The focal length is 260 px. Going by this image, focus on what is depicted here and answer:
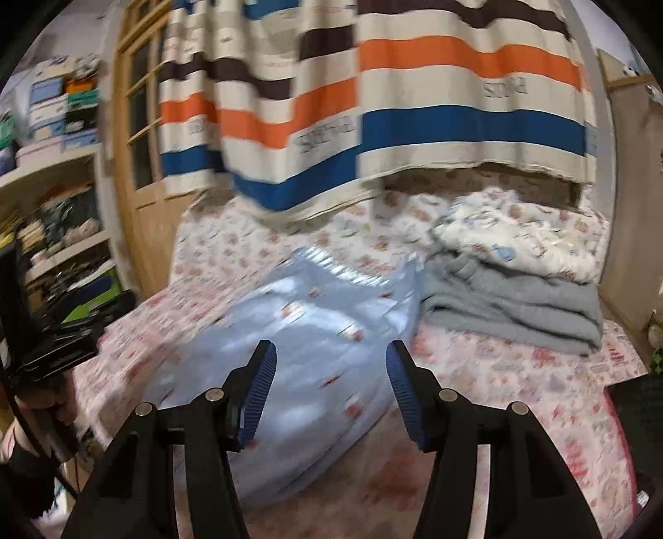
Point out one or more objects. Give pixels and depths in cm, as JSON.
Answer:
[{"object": "pants", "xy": [298, 344], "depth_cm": 29.0}]

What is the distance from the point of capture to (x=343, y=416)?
183 mm

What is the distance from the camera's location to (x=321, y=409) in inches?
7.56

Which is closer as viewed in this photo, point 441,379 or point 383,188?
point 441,379

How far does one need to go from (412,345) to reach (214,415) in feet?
0.857

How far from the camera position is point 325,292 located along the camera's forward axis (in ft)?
1.252

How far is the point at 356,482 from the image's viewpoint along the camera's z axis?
0.494 ft

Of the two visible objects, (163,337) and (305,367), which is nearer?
(305,367)

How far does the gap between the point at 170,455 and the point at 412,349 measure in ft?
0.895

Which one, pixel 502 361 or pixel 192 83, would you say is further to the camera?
pixel 192 83

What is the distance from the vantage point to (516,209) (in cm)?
38.8

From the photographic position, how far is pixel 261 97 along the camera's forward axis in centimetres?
43.4

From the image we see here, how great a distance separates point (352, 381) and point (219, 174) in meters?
0.584

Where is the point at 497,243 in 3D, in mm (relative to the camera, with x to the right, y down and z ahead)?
(212, -46, 275)

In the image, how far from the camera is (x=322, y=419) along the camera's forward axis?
0.182 m

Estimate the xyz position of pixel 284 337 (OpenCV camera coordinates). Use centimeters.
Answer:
(-5.8, 7.1, 30.5)

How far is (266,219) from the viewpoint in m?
0.528

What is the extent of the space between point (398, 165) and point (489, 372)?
32.4cm
